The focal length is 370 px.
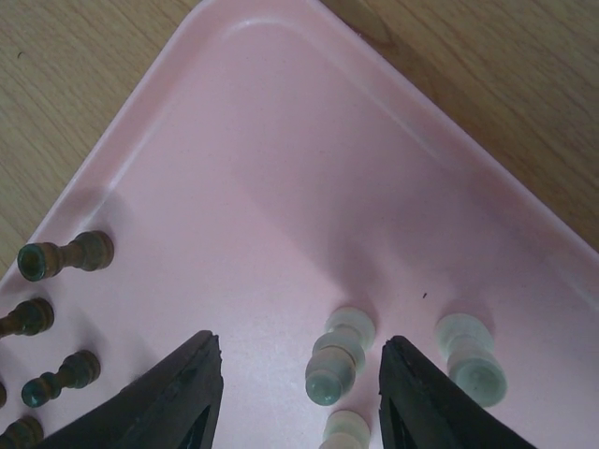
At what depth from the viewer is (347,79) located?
0.397 feet

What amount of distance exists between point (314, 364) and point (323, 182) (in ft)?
0.197

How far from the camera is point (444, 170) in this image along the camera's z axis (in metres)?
0.115

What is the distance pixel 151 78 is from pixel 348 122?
0.240 feet

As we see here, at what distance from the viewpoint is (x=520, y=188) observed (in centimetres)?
10.3

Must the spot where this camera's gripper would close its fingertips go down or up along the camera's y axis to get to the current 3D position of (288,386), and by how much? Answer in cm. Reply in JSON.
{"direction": "down", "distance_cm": 2.8}

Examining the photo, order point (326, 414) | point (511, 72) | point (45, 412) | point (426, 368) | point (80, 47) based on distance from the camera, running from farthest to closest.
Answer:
1. point (45, 412)
2. point (80, 47)
3. point (326, 414)
4. point (511, 72)
5. point (426, 368)

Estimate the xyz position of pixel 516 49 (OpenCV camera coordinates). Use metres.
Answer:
(0.065, -0.053, 0.109)

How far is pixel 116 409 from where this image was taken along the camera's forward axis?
55 millimetres

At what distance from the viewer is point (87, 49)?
0.156 m

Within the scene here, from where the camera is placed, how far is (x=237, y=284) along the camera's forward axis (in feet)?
0.460

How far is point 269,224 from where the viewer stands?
0.441 feet

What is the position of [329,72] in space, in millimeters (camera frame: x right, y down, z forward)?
(10, -51, 123)

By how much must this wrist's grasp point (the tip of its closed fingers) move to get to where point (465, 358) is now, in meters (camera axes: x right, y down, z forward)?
(0.040, 0.000, -0.005)

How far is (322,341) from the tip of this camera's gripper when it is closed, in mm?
13

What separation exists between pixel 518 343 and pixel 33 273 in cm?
16.6

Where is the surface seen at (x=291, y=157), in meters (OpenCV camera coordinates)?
(-0.003, -0.023, 0.130)

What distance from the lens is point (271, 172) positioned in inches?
5.21

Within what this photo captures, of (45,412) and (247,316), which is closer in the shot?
(247,316)

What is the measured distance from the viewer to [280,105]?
12.9 centimetres

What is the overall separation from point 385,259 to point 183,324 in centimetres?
8.5

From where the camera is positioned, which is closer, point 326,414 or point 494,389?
point 494,389

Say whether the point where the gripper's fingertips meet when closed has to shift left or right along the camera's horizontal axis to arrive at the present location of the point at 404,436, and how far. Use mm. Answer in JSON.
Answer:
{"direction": "right", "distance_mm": 21}

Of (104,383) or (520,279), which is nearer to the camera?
(520,279)

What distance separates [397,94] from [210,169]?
72mm

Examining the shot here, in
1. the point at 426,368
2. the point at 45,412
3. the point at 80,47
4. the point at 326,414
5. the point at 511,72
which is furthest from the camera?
the point at 45,412
